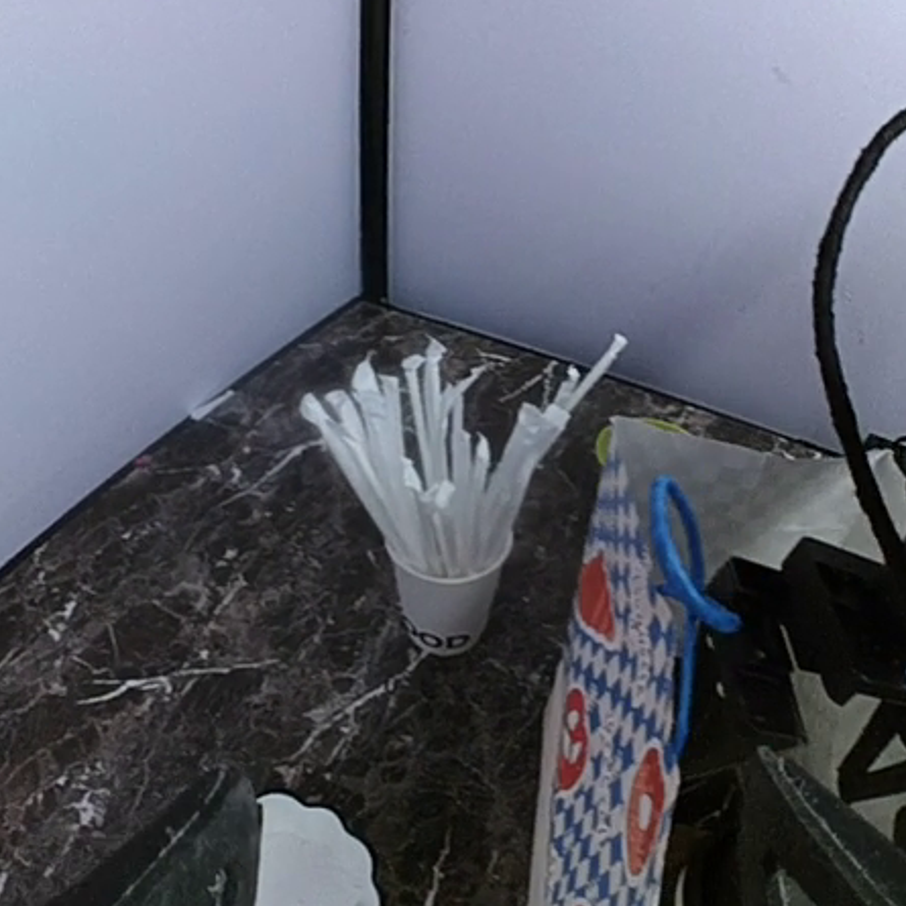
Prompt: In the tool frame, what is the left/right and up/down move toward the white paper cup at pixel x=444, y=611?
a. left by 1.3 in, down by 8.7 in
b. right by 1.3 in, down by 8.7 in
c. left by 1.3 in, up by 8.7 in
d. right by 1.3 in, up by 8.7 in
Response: a.

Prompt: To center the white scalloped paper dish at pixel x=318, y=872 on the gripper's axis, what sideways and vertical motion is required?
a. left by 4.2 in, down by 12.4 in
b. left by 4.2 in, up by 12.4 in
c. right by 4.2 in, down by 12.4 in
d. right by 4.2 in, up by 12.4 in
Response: a.

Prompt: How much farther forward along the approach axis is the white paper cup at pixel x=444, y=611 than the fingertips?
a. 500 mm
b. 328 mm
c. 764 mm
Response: b.

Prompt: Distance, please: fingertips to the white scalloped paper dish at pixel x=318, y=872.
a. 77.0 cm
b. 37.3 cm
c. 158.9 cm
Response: b.

